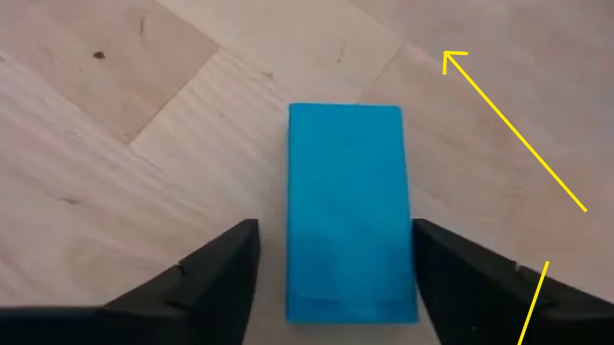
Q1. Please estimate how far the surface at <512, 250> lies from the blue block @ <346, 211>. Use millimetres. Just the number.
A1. 71

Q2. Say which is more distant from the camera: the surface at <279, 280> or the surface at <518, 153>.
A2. surface at <518, 153>

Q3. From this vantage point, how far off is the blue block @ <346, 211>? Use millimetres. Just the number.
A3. 97

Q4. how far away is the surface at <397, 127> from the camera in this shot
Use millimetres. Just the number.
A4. 107

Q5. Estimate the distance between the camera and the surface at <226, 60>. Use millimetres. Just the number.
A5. 134

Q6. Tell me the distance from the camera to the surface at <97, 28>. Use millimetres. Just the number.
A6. 131

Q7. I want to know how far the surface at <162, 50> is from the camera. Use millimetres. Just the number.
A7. 132

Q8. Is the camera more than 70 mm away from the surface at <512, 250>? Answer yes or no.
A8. yes

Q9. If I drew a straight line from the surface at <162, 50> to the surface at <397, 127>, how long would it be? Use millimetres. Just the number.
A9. 89

